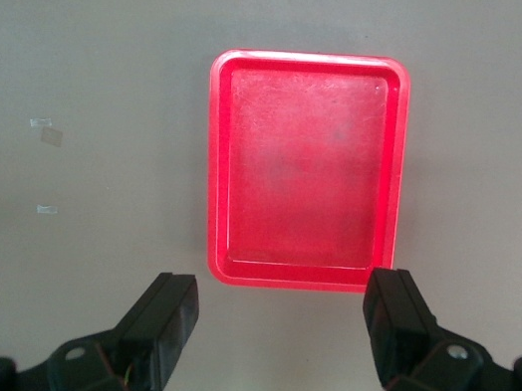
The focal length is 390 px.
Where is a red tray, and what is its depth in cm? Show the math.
Pixel: (308, 127)
Opposite edges: (298, 287), (311, 54)
Apparent size = √((311 − 298)² + (287 − 54)²) = 233 px
Physical size ≈ 33.2 cm
Depth = focal length × physical size / apparent size = 390 × 33.2 / 233 = 55.6 cm
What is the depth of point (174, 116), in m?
0.552
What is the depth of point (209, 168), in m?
0.537
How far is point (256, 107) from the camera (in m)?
0.546
